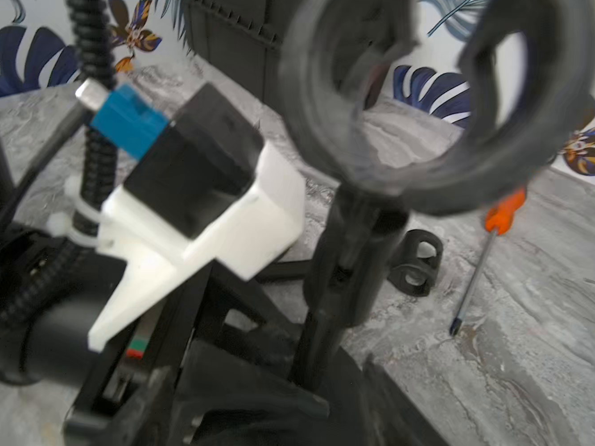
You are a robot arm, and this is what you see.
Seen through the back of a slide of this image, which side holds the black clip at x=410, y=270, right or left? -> left
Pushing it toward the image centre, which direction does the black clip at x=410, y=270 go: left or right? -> left
